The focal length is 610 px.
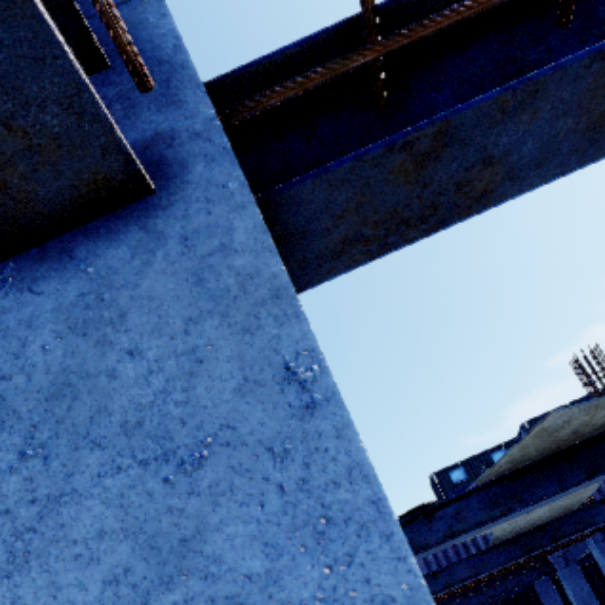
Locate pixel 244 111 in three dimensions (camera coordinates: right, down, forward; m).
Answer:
(-0.11, -0.37, 1.33)

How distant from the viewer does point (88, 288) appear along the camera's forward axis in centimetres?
106

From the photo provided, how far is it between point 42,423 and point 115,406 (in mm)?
119

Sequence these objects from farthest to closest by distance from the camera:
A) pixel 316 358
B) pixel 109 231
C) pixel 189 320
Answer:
pixel 109 231 → pixel 189 320 → pixel 316 358

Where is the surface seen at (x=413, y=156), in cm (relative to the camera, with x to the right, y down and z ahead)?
(23, -28, 130)

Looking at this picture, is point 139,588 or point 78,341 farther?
point 78,341

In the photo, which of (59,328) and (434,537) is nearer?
(59,328)

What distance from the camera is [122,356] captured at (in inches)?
38.2

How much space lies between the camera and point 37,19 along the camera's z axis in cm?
87

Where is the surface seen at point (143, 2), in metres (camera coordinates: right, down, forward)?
(-0.33, -0.60, 1.42)

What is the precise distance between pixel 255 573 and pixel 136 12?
1.18 m

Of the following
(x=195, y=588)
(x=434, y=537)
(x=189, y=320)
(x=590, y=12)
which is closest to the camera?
(x=195, y=588)

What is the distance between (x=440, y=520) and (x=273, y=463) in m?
5.37

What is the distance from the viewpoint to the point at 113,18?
3.79ft

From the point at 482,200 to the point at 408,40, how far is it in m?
0.38

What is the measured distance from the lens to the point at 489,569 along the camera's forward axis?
9.67 m

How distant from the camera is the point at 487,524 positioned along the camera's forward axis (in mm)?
5390

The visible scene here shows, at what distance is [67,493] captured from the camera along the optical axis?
0.87 metres

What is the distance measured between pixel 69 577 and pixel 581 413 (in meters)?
4.83

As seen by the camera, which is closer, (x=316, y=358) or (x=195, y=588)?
(x=195, y=588)

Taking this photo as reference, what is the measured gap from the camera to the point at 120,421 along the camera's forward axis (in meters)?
0.91

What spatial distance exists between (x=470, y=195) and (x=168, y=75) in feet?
2.27

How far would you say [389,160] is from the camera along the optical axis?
128cm
